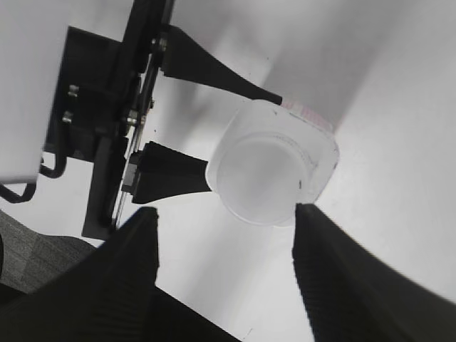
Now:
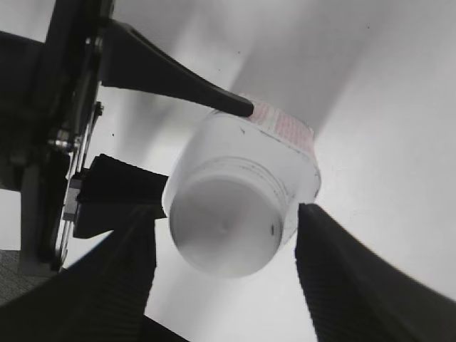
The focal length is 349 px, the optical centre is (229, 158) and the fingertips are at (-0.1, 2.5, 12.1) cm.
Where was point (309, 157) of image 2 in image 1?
[330, 135]
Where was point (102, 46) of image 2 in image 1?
[165, 45]
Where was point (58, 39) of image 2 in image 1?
[131, 39]
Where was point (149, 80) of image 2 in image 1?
[201, 72]
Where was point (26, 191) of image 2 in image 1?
[99, 160]
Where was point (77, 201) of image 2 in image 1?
[135, 173]
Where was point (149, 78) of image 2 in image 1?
[201, 70]
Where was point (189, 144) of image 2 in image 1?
[229, 127]
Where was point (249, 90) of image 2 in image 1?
[277, 89]
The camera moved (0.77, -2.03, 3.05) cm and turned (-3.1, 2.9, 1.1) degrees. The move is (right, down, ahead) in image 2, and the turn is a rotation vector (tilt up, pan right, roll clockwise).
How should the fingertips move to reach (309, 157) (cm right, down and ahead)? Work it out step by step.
Same point in image 1: (330, 135)
Lens distortion: small
Corrected for the turn = (330, 135) rotated by (3.1, -2.9, -1.1) degrees = (311, 115)
Parallax in y = 115 - 157 = -42 px
Pixels from centre = 115 - 158 = -43 px
Depth = (focal length * move down - pixels from centre * move ahead) / parallax = (349 * (-2.03) - (-43) * 3.05) / (-42) = (-708.47 - (-131.15)) / (-42) = -577.32 / (-42) = 13.7 cm
Right of the camera = (x - centre x) * depth / focal length = (309 - 229) * 13.7 / 349 = 3.1 cm
Down from the camera = (y - centre y) * depth / focal length = (157 - 158) * 13.7 / 349 = 0.0 cm
From the fingertips = (right, down, depth) - fingertips = (3.1, 0.0, 13.7) - (-0.1, 2.5, 12.1) = (3.2, -2.5, 1.6) cm
Between the fingers? no
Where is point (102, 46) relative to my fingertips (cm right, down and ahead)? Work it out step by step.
Same point in image 1: (165, 45)
Lens distortion: small
Corrected for the turn = (165, 45) rotated by (3.1, -2.9, -1.1) degrees = (143, 24)
Parallax in x = 143 - 102 = 41 px
Pixels from centre = 143 - 229 = -86 px
Depth = (focal length * move right - pixels from centre * move ahead) / parallax = (349 * 0.77 - (-86) * 3.05) / 41 = (268.73 - (-262.3)) / 41 = 531.03 / 41 = 13.0 cm
Right of the camera = (x - centre x) * depth / focal length = (102 - 229) * 13.0 / 349 = -4.7 cm
Down from the camera = (y - centre y) * depth / focal length = (46 - 158) * 13.0 / 349 = -4.2 cm
From the fingertips = (right, down, depth) - fingertips = (-4.7, -4.2, 13.0) - (-0.1, 2.5, 12.1) = (-4.6, -6.7, 0.9) cm
Between the fingers? no
